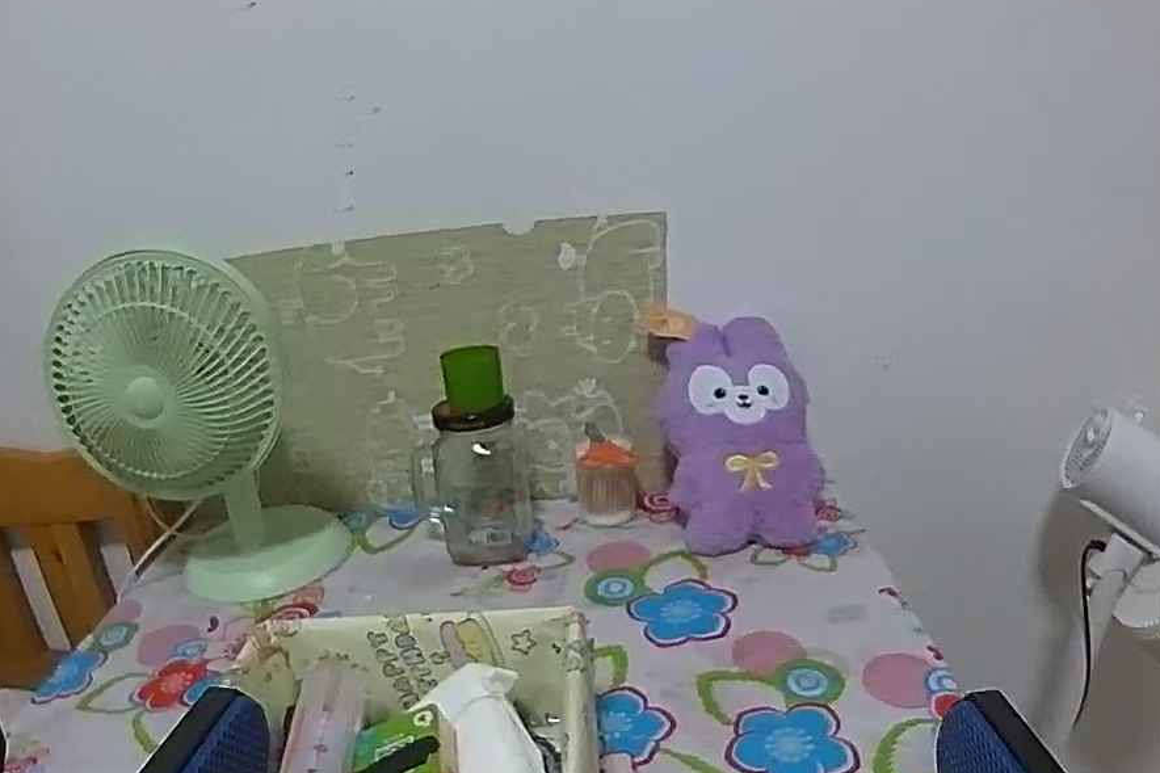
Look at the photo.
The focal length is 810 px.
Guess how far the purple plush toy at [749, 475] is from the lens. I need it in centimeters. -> Close to 69.3 centimeters.
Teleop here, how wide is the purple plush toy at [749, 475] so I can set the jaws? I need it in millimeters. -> About 127 millimeters, judging by the image.
